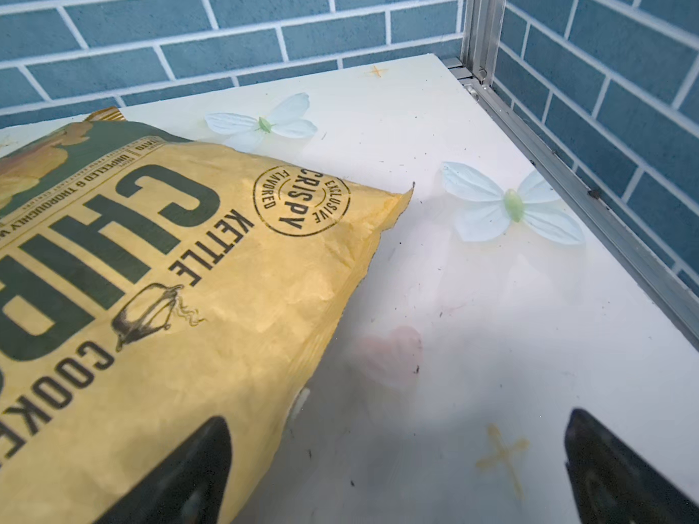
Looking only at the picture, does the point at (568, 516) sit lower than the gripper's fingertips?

yes

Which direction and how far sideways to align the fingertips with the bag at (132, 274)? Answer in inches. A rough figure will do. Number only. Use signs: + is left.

4

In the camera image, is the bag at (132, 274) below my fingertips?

no

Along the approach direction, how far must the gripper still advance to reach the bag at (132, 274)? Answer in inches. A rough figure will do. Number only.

2

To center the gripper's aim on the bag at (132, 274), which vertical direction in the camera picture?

up

